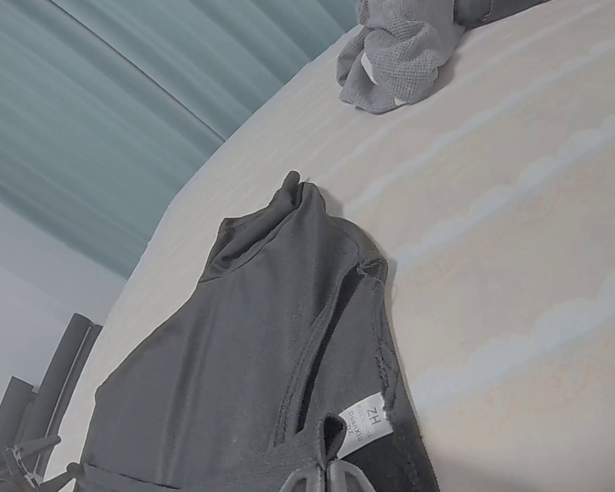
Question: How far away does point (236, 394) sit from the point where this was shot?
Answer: Looks like 0.6ft.

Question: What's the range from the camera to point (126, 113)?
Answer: Approximately 5.1ft.

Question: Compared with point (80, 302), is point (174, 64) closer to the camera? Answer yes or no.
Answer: yes

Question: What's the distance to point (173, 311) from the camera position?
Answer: The camera is 1.4ft from point (173, 311).

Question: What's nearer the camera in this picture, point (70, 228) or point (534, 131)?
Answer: The closer one is point (534, 131).

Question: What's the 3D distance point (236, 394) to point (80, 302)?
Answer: That's roughly 8.3ft.

